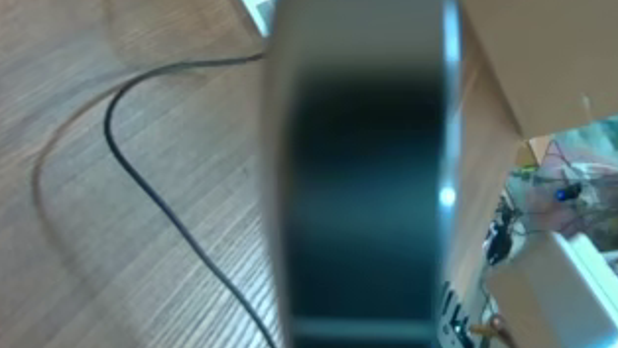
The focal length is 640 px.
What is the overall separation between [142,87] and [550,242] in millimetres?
349

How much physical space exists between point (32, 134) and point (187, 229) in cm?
12.1

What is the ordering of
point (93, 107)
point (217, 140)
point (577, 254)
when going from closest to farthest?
point (577, 254), point (93, 107), point (217, 140)

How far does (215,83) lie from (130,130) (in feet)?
0.290

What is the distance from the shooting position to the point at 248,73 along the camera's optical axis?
0.529 m

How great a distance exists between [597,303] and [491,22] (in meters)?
0.799

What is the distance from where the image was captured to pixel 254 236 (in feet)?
1.650

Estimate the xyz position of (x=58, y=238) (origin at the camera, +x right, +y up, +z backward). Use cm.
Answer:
(-14.4, -3.7, -38.7)

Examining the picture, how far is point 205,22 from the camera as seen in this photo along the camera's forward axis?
1.654 ft

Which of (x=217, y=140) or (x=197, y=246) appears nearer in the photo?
(x=197, y=246)

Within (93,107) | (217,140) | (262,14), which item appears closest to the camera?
(93,107)

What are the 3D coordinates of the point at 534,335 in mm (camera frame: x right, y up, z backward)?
(52, -37, -145)

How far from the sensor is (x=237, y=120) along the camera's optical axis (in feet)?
1.674

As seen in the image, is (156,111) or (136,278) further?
(156,111)

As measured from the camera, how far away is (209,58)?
1.643 feet

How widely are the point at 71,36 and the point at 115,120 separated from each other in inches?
2.34

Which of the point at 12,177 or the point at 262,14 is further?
the point at 262,14

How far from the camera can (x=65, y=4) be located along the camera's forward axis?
1.367ft

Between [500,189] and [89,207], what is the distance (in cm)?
59.0

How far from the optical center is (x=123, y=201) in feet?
1.388

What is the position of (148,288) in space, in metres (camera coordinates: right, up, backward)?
(-0.101, -0.072, -0.426)

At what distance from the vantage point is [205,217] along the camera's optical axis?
47.0 centimetres

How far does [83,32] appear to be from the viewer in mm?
422
